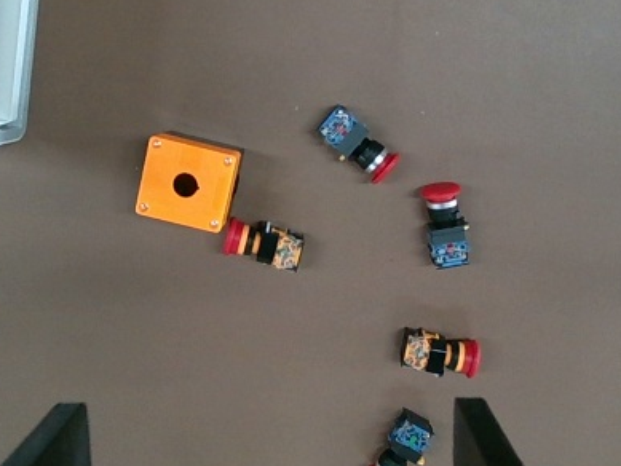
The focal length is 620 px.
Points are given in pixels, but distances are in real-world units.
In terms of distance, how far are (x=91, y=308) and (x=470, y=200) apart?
0.394 metres

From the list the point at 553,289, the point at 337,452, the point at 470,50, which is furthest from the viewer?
the point at 337,452

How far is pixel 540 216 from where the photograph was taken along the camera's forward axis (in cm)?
60.8

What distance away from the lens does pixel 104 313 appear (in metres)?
0.635

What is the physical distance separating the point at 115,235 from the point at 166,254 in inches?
2.11

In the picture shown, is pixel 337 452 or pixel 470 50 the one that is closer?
pixel 470 50

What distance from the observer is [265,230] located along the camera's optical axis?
1.946ft

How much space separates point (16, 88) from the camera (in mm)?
559

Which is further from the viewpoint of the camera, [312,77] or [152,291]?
[152,291]

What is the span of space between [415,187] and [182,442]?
1.188 ft

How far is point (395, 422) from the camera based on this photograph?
66.3 centimetres

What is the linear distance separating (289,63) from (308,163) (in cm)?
9.7

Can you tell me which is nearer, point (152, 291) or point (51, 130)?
point (51, 130)

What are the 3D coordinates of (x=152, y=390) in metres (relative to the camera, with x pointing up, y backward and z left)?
(-0.162, -0.656, 0.164)

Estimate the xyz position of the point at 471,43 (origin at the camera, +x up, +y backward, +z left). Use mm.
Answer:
(177, -567, -151)

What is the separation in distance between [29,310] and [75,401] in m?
0.108

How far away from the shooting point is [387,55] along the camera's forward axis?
0.570 m

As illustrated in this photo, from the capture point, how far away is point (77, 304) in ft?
2.077

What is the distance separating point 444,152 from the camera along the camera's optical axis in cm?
59.2

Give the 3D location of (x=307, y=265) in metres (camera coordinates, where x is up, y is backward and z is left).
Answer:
(-0.032, -0.622, 0.003)

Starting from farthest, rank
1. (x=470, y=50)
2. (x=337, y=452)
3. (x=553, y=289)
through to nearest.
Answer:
(x=337, y=452)
(x=553, y=289)
(x=470, y=50)

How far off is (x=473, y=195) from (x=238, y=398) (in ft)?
1.040

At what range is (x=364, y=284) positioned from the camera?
626 millimetres
